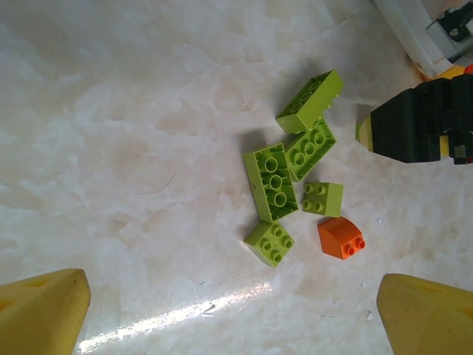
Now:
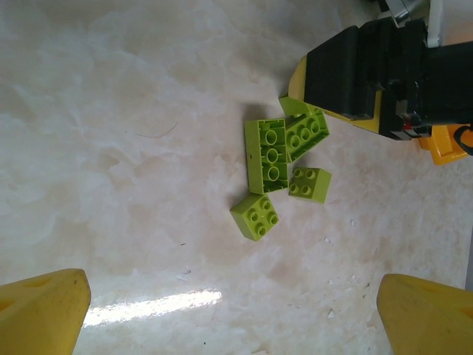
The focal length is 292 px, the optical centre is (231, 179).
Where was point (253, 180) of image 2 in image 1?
[261, 208]
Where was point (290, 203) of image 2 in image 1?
[305, 218]
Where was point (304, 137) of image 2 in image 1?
[309, 151]
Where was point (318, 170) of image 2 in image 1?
[327, 185]
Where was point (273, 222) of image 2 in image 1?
[288, 246]
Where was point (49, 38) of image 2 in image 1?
[41, 130]
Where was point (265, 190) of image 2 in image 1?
[274, 218]
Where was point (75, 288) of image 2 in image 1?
on the gripper
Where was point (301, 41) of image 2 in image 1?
[290, 52]
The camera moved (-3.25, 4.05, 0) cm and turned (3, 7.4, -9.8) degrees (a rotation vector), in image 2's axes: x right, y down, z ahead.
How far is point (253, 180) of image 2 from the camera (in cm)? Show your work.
In image 1: (261, 208)
Lens distortion: small
Without the rotation = (261, 208) rotated by (-3, -7.4, 9.8) degrees = (217, 225)
Disparity in y = 225 - 180 = 45 px
Pixels from centre = 225 - 179 = 46 px
Depth = (focal length · move down - pixels from centre · move ahead) / disparity = (292 · 4.05 - 46 · 0) / 45 = (1182.6 - 0) / 45 = 1182.6 / 45 = 26.3 cm
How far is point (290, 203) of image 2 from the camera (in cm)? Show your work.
In image 1: (305, 218)
Lens distortion: small
Without the rotation = (305, 218) rotated by (-3, -7.4, 9.8) degrees = (258, 241)
Disparity in y = 241 - 203 = 38 px
Pixels from centre = 241 - 179 = 62 px
Depth = (focal length · move down - pixels from centre · move ahead) / disparity = (292 · 4.05 - 62 · 0) / 38 = (1182.6 - 0) / 38 = 1182.6 / 38 = 31.1 cm
